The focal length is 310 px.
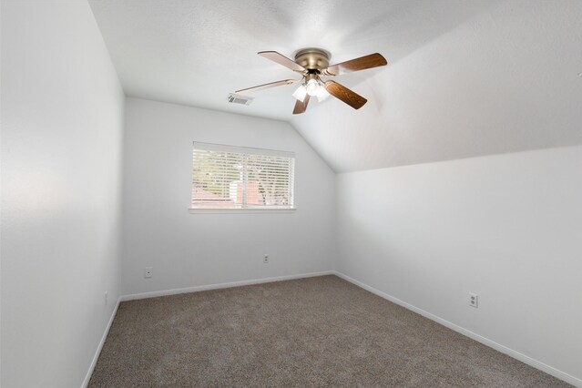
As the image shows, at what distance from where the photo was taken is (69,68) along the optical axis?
1.55m

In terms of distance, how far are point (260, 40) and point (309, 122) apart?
6.40 feet

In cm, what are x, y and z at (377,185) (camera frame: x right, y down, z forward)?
(114, -11, 401)

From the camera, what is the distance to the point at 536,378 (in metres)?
2.19

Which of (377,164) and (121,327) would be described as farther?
(377,164)

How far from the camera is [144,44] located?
234 cm

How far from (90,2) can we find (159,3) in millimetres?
420

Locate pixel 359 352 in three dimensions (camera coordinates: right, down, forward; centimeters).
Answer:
(55, 128, 247)

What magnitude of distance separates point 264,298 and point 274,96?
2.36 metres

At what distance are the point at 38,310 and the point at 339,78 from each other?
2.66 m

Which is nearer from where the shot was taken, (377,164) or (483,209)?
(483,209)

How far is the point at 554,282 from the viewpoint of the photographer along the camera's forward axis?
2.26 m

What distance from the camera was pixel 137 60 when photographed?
2625 millimetres

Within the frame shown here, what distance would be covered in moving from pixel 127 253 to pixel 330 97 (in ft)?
9.65

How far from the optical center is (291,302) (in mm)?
3557

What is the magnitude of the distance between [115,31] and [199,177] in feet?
6.67

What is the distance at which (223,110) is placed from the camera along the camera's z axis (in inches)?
158

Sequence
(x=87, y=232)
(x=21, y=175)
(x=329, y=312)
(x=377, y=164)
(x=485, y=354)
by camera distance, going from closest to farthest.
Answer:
(x=21, y=175) < (x=87, y=232) < (x=485, y=354) < (x=329, y=312) < (x=377, y=164)

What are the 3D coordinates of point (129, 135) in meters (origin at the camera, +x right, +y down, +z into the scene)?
(-1.88, -0.69, 3.58)

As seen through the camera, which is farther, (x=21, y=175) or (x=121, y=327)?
(x=121, y=327)

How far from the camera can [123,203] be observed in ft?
11.6

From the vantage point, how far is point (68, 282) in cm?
158

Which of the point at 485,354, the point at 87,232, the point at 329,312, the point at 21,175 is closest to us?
the point at 21,175
